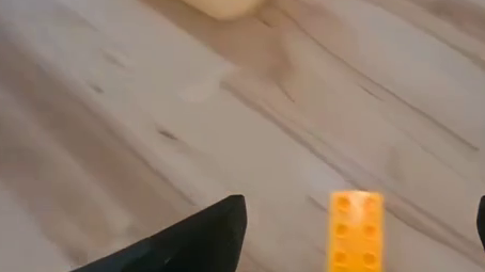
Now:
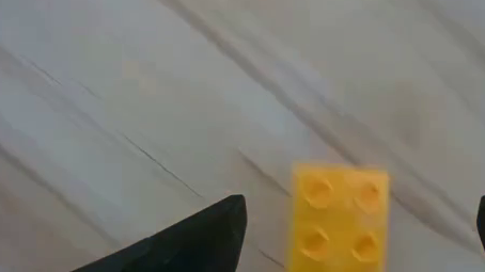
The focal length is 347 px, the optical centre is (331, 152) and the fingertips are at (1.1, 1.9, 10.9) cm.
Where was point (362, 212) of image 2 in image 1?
[367, 213]
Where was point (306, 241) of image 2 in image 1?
[337, 235]
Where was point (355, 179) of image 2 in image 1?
[362, 196]
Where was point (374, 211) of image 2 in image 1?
[374, 212]
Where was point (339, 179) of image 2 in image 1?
[353, 196]
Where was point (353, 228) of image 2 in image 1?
[363, 225]
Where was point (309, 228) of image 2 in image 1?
[339, 227]
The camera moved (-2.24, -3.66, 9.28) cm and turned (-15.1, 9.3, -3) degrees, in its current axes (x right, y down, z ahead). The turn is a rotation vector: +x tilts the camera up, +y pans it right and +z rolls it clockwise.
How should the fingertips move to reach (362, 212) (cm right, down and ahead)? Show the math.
Match in image 1: (367, 213)
Lens distortion: small
Without the rotation = (367, 213) rotated by (15.1, -9.3, 3) degrees = (309, 121)
Disparity in y = 121 − 212 = -91 px
Pixels from centre = 121 − 152 = -31 px
Depth = (focal length × move down − pixels from centre × move ahead) / disparity = (347 × (-3.66) − (-31) × 9.28) / (-91) = (-1270.02 − (-287.68)) / (-91) = -982.34 / (-91) = 10.8 cm
Right of the camera = (x − centre x) × depth / focal length = (362 − 331) × 10.8 / 347 = 1.0 cm
Down from the camera = (y − centre y) × depth / focal length = (212 − 152) × 10.8 / 347 = 1.9 cm
Offset = (right, down, depth) − fingertips = (1.0, 1.9, 10.8) − (1.1, 1.9, 10.9) = (-0.1, 0.0, -0.1) cm
If I closed now, would that point be between the fingertips? yes
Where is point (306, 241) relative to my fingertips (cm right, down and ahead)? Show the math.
Match in image 1: (337, 235)
Lens distortion: small
Without the rotation = (337, 235) rotated by (15.1, -9.3, 3) degrees = (279, 141)
Disparity in y = 141 − 241 = -100 px
Pixels from centre = 141 − 152 = -11 px
Depth = (focal length × move down − pixels from centre × move ahead) / disparity = (347 × (-3.66) − (-11) × 9.28) / (-100) = (-1270.02 − (-102.08)) / (-100) = -1167.94 / (-100) = 11.7 cm
Right of the camera = (x − centre x) × depth / focal length = (306 − 331) × 11.7 / 347 = -0.8 cm
Down from the camera = (y − centre y) × depth / focal length = (241 − 152) × 11.7 / 347 = 3.0 cm
Offset = (right, down, depth) − fingertips = (-0.8, 3.0, 11.7) − (1.1, 1.9, 10.9) = (-1.9, 1.1, 0.8) cm
If I closed now, would that point be between the fingertips? maybe
